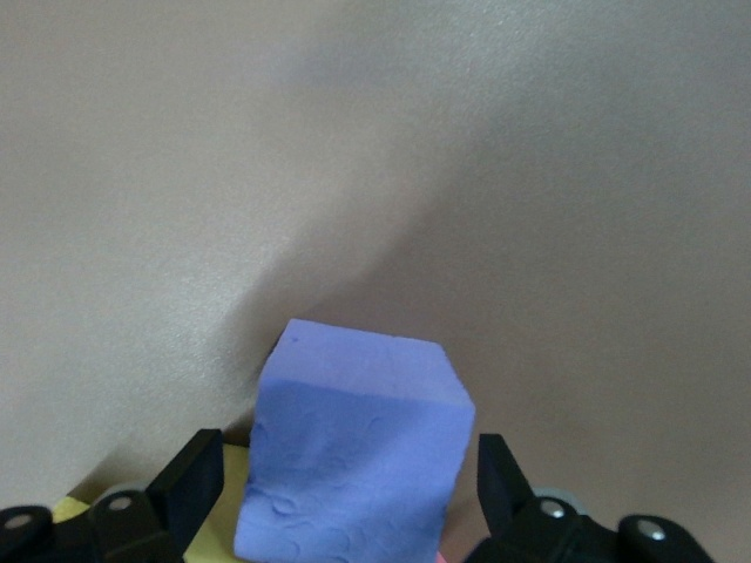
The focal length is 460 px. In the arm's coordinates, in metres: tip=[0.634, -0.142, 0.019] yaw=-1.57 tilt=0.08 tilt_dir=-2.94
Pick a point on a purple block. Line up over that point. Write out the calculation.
Purple block: at (352, 463)
Going straight down, the gripper lands at: (350, 458)
Offset right in the image ≈ 0.003 m
Offset up in the image ≈ 0.019 m
Image right, in the arm's axes = (cos(yaw), sin(yaw)) = (cos(-1.57), sin(-1.57)) = (0.001, -1.000)
Image up, in the arm's axes = (-sin(yaw), cos(yaw)) = (1.000, 0.001)
Move = offset right × image right + offset up × image up = 0.003 × (0.001, -1.000) + 0.019 × (1.000, 0.001) = (0.019, -0.003) m
Goal = tip + move = (0.634, -0.142) + (0.019, -0.003) = (0.653, -0.145) m
Distance to move = √(0.019² + (-0.003)²) = 0.019 m
Lined up before the move (within 0.02 m)? 0.019 < 0.02, so yes
